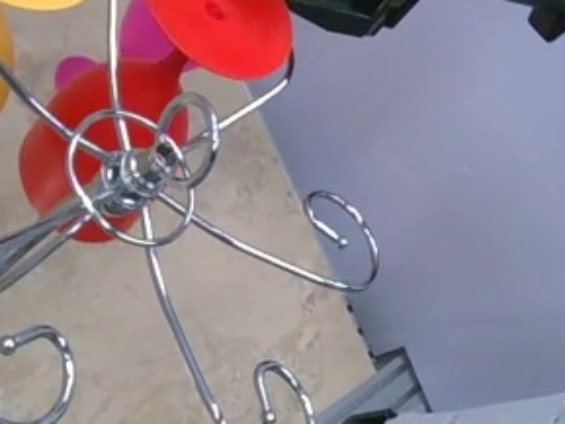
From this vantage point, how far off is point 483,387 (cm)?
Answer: approx. 92.6 cm
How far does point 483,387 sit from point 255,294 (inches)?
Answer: approx. 11.4 in
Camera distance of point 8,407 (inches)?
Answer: approx. 23.4 in
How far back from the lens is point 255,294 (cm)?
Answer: approx. 83.9 cm
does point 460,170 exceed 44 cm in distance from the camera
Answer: yep
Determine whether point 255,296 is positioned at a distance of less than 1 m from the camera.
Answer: yep
